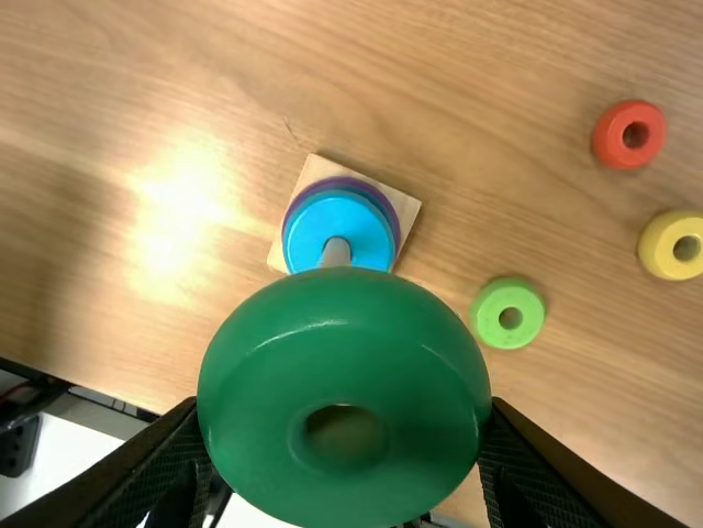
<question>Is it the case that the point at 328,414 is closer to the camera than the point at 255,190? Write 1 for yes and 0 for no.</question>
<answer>1</answer>
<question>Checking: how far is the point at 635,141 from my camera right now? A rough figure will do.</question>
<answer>I'd say 28 cm.</answer>
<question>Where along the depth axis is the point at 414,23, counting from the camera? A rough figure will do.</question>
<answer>It's roughly 28 cm from the lens.</answer>
